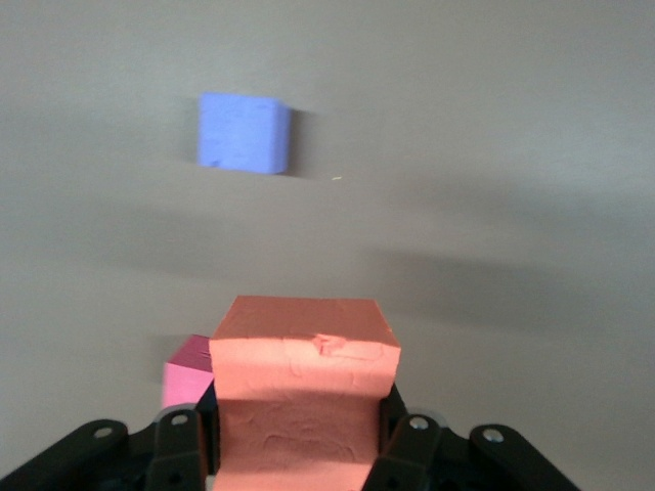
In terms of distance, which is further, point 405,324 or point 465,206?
point 405,324

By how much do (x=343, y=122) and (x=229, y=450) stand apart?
0.993 ft

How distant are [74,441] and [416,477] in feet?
0.28

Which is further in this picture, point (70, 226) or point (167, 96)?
point (70, 226)

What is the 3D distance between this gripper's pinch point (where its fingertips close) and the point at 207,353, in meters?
0.27

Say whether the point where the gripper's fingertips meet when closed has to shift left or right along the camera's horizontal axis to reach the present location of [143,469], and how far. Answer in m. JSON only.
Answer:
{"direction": "left", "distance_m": 0.039}

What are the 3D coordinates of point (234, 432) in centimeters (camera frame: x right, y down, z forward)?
(-3.2, 6.0, 13.0)

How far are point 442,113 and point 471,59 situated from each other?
0.161ft

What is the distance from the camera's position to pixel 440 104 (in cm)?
35.5

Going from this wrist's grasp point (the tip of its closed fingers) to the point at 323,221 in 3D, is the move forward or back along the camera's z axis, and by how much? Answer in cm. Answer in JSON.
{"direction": "forward", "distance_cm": 22.7}

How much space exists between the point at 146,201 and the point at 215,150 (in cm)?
12.5

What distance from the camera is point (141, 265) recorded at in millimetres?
421

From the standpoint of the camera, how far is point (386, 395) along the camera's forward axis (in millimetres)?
133

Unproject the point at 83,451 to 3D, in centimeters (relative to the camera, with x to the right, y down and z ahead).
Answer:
(-6.1, 5.0, 9.7)

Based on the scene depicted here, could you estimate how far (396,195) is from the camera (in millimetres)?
379

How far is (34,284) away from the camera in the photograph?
0.44 meters

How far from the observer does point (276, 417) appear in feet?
0.42

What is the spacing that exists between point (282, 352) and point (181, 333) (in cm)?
35.4

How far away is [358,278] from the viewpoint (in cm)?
40.3

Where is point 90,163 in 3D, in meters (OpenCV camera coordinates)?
(-0.243, -0.088, 0.397)

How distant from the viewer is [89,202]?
40.8 centimetres

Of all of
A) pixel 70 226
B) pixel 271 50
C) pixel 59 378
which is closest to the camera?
pixel 271 50

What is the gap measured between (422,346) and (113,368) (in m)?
0.35

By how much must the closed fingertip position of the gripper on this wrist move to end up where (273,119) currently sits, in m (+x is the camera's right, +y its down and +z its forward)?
(-0.035, -0.167, 0.153)

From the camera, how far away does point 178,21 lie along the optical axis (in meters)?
0.36

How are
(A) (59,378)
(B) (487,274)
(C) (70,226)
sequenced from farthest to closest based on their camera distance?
(A) (59,378) → (C) (70,226) → (B) (487,274)
